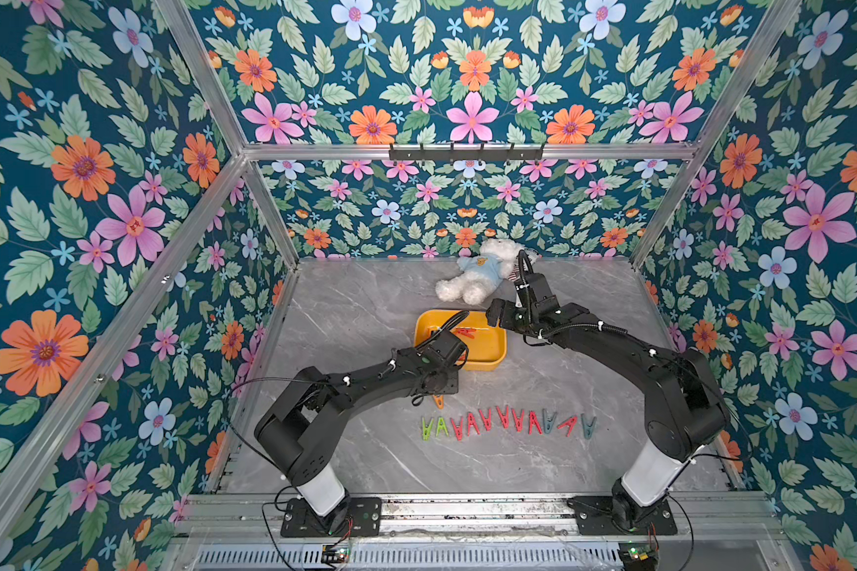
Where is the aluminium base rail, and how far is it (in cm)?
(198, 519), 76.6 cm
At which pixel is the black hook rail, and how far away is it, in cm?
(423, 155), 93.6 cm
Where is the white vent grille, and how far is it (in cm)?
(561, 553), 71.7 cm
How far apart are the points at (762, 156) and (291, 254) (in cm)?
129.7
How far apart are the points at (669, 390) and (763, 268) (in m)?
0.54
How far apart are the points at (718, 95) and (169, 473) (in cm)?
148.0
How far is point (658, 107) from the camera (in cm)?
87.9
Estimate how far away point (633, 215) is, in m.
1.13
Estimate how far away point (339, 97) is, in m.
0.86
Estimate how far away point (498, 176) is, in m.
1.03
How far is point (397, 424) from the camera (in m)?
0.89
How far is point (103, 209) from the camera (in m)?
0.60
